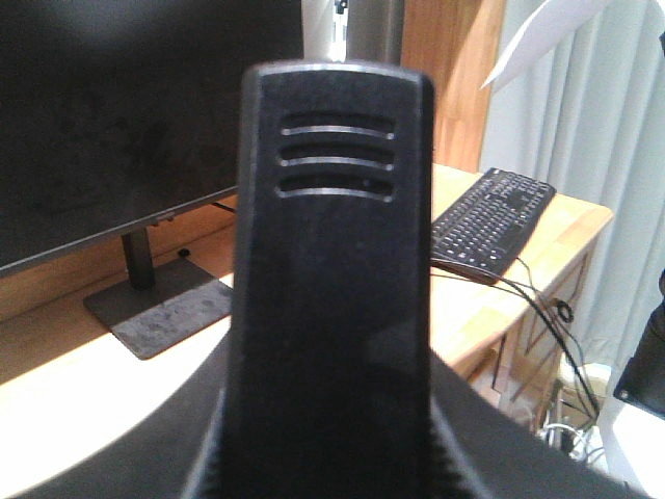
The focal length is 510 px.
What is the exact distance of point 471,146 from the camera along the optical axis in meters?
1.22

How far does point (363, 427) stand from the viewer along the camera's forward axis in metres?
0.07

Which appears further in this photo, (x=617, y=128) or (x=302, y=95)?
(x=617, y=128)

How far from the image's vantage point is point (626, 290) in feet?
5.09

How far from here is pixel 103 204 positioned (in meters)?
0.61

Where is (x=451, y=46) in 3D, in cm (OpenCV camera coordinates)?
(30.4, -41.6, 116.7)

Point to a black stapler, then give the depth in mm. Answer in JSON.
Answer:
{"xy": [333, 291], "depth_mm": 78}

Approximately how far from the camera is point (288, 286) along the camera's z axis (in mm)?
78

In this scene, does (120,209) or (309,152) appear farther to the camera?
(120,209)

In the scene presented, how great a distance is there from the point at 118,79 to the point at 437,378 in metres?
0.58

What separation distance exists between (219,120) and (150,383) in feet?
1.14

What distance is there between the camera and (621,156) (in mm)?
1408

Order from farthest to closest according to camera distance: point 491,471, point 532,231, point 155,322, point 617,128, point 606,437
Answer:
point 617,128 → point 532,231 → point 155,322 → point 606,437 → point 491,471

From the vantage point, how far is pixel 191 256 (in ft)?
2.95

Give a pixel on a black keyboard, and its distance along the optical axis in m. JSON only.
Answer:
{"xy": [495, 219], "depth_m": 0.949}

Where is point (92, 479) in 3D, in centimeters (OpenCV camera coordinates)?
(-2.5, 2.8, 5.9)

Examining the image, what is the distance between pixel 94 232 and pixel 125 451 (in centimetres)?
59.8

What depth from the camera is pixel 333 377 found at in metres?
0.07

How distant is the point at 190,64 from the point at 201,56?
0.02 meters
